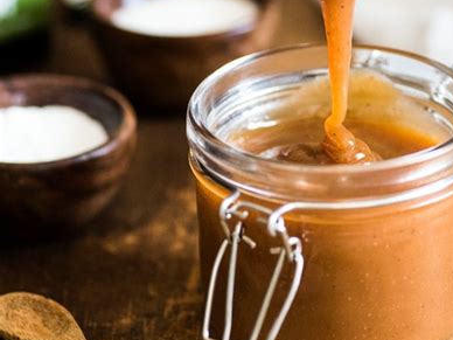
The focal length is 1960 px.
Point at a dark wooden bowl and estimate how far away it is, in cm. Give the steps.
Location: (174, 54)
Opposite edges: (104, 54), (274, 7)
Size in the image = sqrt((274 - 104)^2 + (54 - 7)^2) = 176 px
Physical size ≈ 7.3 cm
Distance = focal length * physical size / size in the image = 1960 * 7.3 / 176 = 81.3 cm
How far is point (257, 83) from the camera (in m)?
0.682
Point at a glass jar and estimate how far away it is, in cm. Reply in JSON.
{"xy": [333, 224], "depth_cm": 60.3}
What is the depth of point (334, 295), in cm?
61.0
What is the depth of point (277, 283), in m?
0.615
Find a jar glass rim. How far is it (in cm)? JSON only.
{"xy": [334, 172], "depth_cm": 59.7}
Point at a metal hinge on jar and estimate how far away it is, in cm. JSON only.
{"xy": [284, 256], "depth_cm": 60.5}
